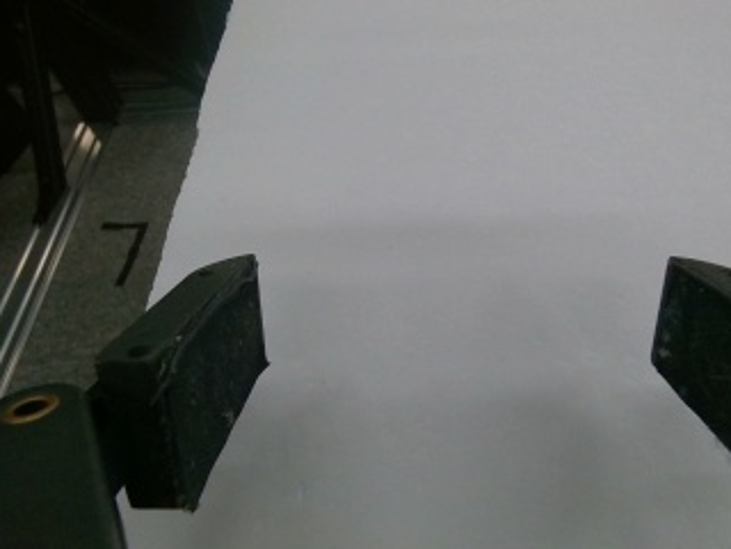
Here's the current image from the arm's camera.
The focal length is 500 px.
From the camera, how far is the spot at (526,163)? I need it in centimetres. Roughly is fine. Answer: The depth is 18cm.
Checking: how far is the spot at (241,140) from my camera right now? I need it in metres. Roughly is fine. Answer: Roughly 0.20m.
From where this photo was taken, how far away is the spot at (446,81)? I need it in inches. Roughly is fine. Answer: 8in from the camera.
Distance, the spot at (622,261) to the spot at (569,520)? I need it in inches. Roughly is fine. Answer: About 3in.
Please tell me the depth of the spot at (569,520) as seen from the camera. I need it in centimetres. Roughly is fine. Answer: The camera is 11cm from the spot at (569,520).
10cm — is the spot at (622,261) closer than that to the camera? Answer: no
